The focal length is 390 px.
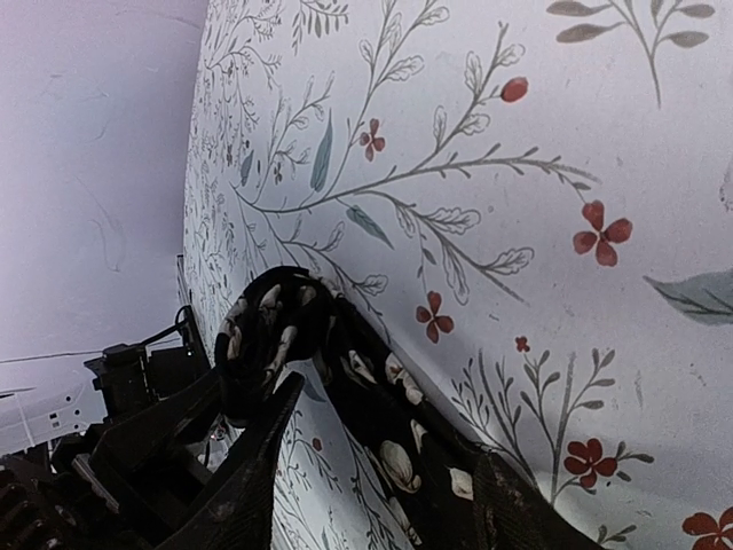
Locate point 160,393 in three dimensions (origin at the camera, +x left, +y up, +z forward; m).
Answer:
(0.257, -0.150, 0.422)

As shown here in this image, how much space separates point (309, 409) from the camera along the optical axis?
19.3cm

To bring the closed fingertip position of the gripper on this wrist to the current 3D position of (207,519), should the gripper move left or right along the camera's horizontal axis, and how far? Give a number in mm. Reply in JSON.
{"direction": "left", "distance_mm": 33}

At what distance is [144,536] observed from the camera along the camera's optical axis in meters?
0.104

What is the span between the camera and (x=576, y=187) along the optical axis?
7.1cm

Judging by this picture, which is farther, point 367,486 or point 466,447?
point 367,486

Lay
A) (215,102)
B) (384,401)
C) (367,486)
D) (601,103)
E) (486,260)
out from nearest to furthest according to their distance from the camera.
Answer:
(601,103), (486,260), (384,401), (367,486), (215,102)

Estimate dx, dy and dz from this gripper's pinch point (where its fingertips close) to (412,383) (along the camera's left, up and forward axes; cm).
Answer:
(-1.2, 1.8, 2.4)

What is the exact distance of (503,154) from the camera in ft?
0.279

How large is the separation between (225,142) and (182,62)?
28.7 centimetres

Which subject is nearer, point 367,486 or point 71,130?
point 367,486

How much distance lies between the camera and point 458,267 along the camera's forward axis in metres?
0.101

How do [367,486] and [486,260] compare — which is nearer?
[486,260]

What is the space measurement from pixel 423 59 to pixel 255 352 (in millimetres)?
112

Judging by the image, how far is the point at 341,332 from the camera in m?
0.141

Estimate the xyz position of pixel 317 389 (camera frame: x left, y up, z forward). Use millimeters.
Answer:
(24, -56, 180)

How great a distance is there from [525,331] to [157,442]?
0.131 meters

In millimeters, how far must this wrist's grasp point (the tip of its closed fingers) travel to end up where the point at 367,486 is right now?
70

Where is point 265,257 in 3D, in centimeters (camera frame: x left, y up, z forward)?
(6.1, 0.9, 22.5)

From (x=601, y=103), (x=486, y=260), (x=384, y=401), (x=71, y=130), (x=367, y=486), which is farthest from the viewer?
(x=71, y=130)

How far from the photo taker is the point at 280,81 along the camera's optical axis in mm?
191

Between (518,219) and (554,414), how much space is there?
0.045 meters

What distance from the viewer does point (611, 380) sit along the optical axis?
67 mm

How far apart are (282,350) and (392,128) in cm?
8.5

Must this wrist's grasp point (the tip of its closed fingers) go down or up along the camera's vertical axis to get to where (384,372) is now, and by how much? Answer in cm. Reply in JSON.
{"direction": "up", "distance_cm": 2.0}

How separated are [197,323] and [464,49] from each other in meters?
0.484

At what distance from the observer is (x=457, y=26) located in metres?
0.090
